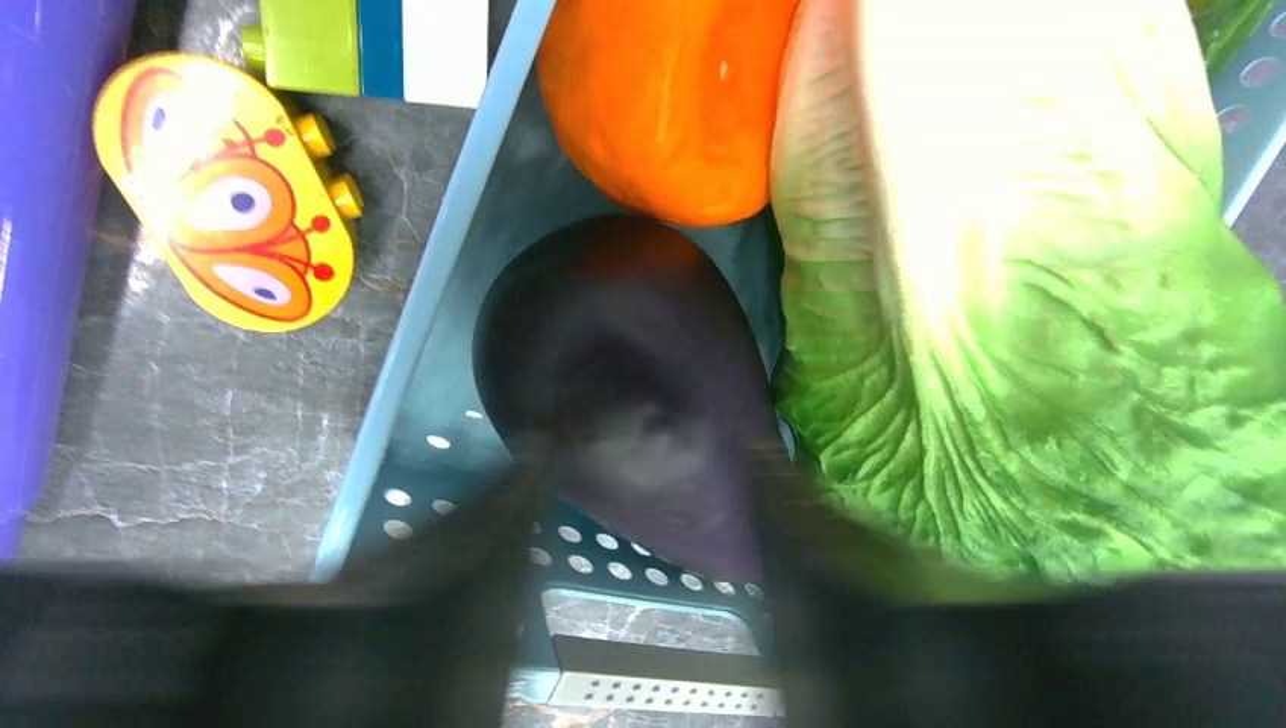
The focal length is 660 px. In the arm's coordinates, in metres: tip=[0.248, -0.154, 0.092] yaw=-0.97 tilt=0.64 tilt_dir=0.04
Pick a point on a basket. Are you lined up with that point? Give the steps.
Basket: pixel (426, 454)
Where the gripper would land, going straight down: (644, 447)
Offset right in the picture ≈ -0.046 m
Offset up in the picture ≈ -0.035 m
Picture right, in the arm's axes = (cos(yaw), sin(yaw)) = (cos(-0.97), sin(-0.97)) = (0.565, -0.825)
Picture up, in the arm's axes = (-sin(yaw), cos(yaw)) = (0.825, 0.565)
Move = offset right * picture right + offset up * picture up = -0.046 * (0.565, -0.825) + (-0.035) * (0.825, 0.565) = (-0.055, 0.018) m
Goal = tip + move = (0.248, -0.154) + (-0.055, 0.018) = (0.193, -0.136) m
Length of the move = sqrt((-0.055)^2 + 0.018^2) = 0.058 m
Lined up (within 0.02 m)? 0.058 >= 0.02, so no
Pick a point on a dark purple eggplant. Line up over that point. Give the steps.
Dark purple eggplant: pixel (617, 364)
Where the gripper would land, going straight down: (644, 447)
Offset right in the picture ≈ -0.002 m
Offset up in the picture ≈ 0.016 m
Picture right, in the arm's axes = (cos(yaw), sin(yaw)) = (cos(-0.97), sin(-0.97)) = (0.565, -0.825)
Picture up, in the arm's axes = (-sin(yaw), cos(yaw)) = (0.825, 0.565)
Move = offset right * picture right + offset up * picture up = -0.002 * (0.565, -0.825) + 0.016 * (0.825, 0.565) = (0.012, 0.011) m
Goal = tip + move = (0.248, -0.154) + (0.012, 0.011) = (0.260, -0.143) m
Length of the move = sqrt(0.012^2 + 0.011^2) = 0.016 m
Lined up before the move (within 0.02 m)? 0.016 < 0.02, so yes
